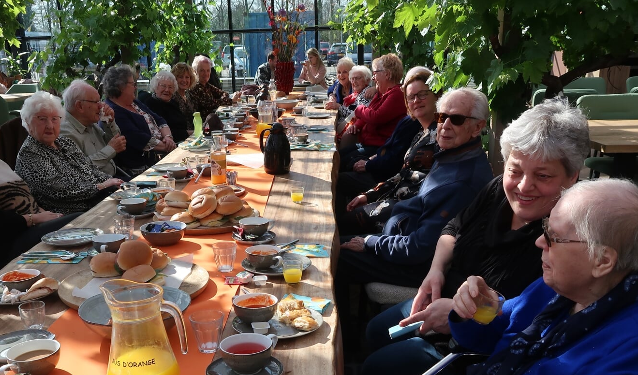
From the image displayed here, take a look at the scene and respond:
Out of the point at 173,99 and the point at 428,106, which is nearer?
the point at 428,106

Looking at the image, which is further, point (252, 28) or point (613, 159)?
point (252, 28)

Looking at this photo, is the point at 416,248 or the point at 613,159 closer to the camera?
the point at 416,248

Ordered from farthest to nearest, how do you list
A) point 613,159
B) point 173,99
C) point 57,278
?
point 173,99
point 613,159
point 57,278

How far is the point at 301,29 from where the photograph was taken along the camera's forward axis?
284 inches

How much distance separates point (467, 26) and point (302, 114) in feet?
12.3

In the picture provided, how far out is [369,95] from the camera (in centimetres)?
610

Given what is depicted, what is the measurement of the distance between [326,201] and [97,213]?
3.50 feet

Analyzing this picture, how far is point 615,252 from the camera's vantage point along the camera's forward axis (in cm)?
136

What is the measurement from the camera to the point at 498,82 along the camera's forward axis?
2.71m

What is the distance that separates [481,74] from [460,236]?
0.90 metres

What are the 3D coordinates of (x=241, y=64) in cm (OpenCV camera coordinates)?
(-167, -263, 1279)

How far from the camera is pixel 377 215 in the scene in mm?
3489

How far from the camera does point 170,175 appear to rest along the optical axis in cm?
330

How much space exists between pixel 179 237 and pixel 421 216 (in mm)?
1096

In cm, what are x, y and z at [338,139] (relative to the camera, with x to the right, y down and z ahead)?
(19, -48, 597)

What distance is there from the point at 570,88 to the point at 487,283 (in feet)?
16.5

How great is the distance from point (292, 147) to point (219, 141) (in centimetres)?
65

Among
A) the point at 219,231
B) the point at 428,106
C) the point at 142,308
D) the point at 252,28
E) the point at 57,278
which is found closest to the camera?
the point at 142,308

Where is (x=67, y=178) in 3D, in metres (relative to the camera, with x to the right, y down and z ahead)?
(-1.51, -0.05, 3.53)

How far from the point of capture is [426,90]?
11.8 feet

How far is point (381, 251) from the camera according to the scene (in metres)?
2.74

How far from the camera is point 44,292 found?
1730 millimetres
